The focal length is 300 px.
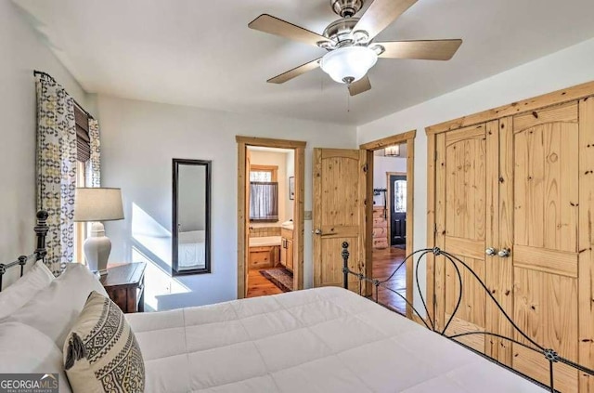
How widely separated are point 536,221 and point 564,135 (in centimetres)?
66

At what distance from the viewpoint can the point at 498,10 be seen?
1.71m

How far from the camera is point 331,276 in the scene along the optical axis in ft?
13.8

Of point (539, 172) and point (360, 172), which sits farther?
point (360, 172)

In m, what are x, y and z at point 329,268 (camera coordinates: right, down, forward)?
(0.46, 1.01, 4.19)

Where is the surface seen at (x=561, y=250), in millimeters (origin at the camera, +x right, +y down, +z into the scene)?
(1915, 390, 2176)

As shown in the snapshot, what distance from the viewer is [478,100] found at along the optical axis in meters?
2.77

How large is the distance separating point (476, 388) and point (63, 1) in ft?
8.73

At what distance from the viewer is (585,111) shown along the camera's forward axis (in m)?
2.05

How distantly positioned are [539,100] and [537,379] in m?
2.12

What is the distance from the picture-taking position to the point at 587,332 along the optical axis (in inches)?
79.7

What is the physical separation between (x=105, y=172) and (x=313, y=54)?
8.21 ft

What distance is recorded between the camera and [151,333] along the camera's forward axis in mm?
1513

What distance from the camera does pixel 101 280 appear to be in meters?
2.34

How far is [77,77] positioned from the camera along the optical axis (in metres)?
2.69

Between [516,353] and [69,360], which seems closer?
[69,360]

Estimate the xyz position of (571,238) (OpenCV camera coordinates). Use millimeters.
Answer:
(1945, 296, 2127)

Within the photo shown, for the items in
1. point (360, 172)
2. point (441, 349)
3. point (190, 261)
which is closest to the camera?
point (441, 349)

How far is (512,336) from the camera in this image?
246cm

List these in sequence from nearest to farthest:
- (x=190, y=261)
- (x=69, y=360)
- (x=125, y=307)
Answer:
(x=69, y=360) < (x=125, y=307) < (x=190, y=261)

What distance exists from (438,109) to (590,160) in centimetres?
142

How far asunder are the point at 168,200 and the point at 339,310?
8.06ft

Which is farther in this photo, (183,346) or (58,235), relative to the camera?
(58,235)
